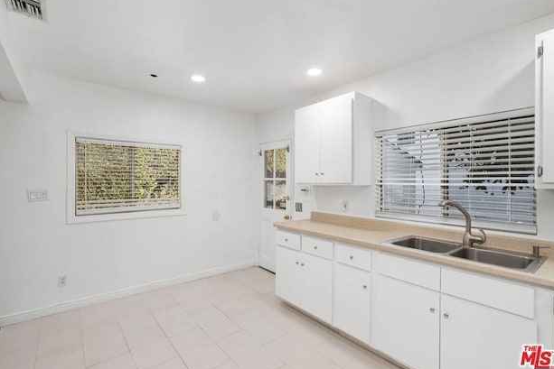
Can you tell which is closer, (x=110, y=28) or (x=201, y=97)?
(x=110, y=28)

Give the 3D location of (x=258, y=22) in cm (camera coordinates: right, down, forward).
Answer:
(-14, -116, 194)

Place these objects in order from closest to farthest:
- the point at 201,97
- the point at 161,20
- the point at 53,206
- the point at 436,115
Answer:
the point at 161,20
the point at 436,115
the point at 53,206
the point at 201,97

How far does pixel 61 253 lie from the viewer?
9.55 feet

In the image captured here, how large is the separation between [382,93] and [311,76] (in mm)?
761

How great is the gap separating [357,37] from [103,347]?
131 inches

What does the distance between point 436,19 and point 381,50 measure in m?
0.49

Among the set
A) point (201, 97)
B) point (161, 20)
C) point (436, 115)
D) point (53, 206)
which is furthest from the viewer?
point (201, 97)

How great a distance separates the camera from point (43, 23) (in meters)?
1.92

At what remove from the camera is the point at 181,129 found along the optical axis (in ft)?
12.3

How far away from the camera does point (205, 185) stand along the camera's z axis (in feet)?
13.1

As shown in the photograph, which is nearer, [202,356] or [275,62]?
[202,356]

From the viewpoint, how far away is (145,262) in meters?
3.47

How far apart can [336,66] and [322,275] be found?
6.67 ft

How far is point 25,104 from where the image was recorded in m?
2.72

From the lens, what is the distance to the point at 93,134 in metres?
3.09

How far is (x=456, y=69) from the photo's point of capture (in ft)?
7.49

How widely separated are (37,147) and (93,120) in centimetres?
60

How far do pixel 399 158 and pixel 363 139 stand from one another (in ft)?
1.28

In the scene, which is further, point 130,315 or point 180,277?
point 180,277

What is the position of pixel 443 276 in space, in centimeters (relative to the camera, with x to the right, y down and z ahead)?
(108, 60, 180)

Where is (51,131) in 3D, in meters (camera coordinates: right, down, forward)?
(-2.38, -0.56, 2.85)

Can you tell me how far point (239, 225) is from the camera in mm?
4380
